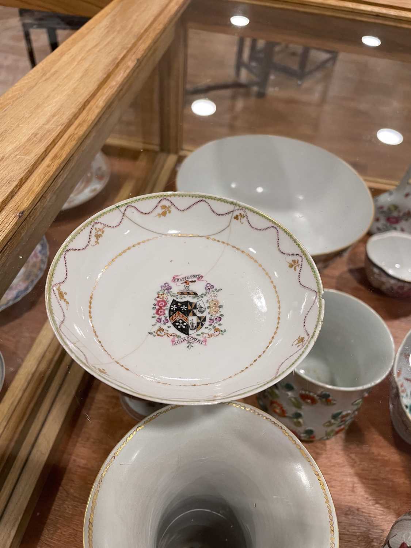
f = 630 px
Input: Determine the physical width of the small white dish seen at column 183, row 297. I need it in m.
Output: roughly 0.131 m
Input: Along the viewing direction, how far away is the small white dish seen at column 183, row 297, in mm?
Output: roughly 311 mm
